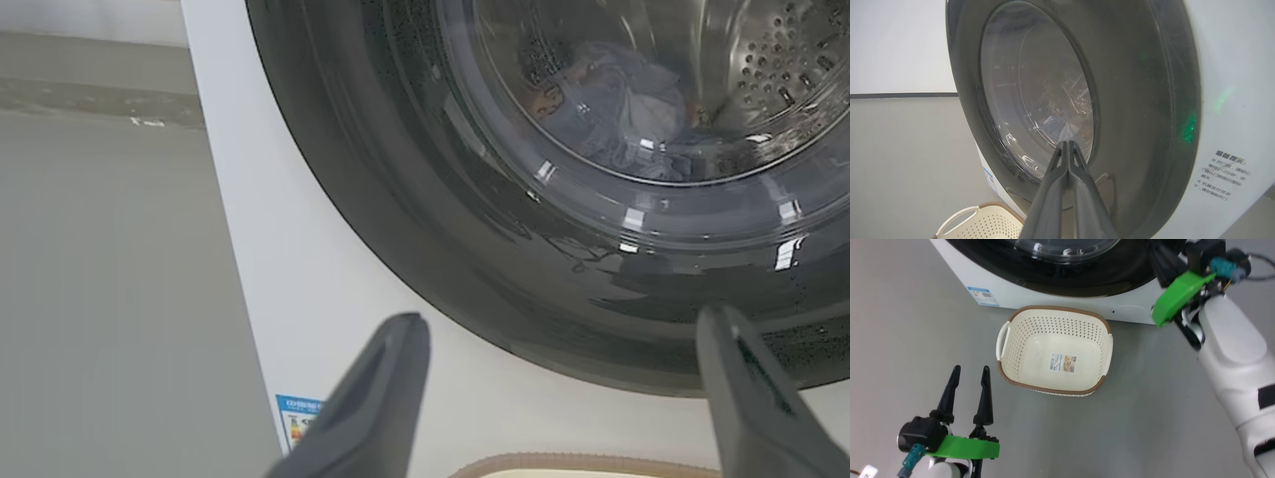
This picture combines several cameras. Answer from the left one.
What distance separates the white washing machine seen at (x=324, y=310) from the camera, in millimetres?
498 millimetres
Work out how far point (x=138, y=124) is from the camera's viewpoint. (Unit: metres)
1.316 metres
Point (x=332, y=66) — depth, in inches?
14.2 inches
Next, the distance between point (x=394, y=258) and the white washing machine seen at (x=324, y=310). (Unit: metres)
0.103 metres
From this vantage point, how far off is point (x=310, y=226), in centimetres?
45.9 centimetres
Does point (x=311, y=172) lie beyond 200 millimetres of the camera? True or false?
True
